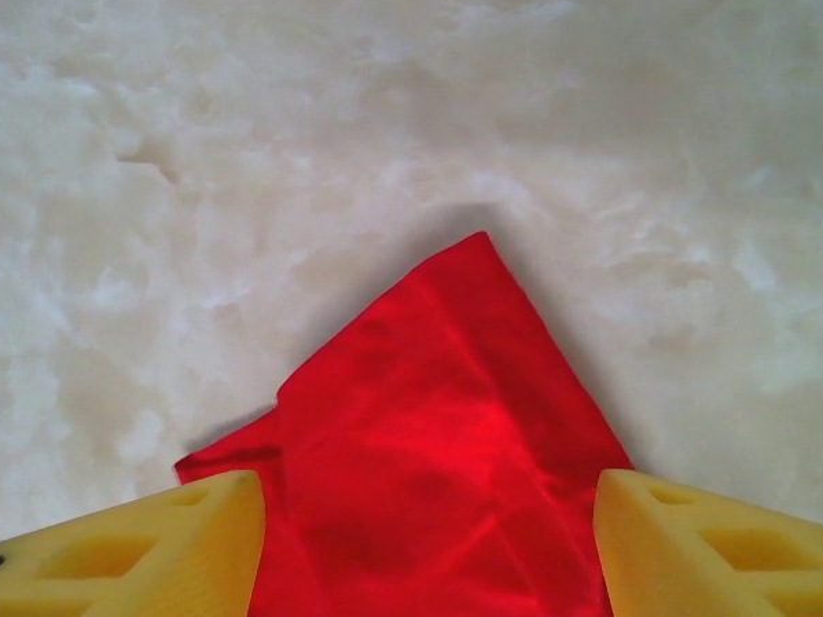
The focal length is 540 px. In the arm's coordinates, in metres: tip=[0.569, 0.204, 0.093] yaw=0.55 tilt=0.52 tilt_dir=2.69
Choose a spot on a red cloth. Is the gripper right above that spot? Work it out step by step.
Red cloth: at (430, 455)
Where the gripper would land: (494, 412)
Gap right in the image ≈ -0.020 m
Gap up in the image ≈ -0.016 m
Image right, in the arm's axes = (cos(yaw), sin(yaw)) = (cos(0.55), sin(0.55)) = (0.853, 0.523)
Image up, in the arm's axes = (-sin(yaw), cos(yaw)) = (-0.523, 0.853)
Move = gap right × image right + gap up × image up = -0.020 × (0.853, 0.523) + (-0.016) × (-0.523, 0.853) = (-0.009, -0.024) m
Target = tip + move = (0.569, 0.204) + (-0.009, -0.024) = (0.560, 0.180) m
Length of the move = √((-0.009)² + (-0.024)²) = 0.026 m
Lined up (within 0.02 m)? 0.026 ≥ 0.02, so no
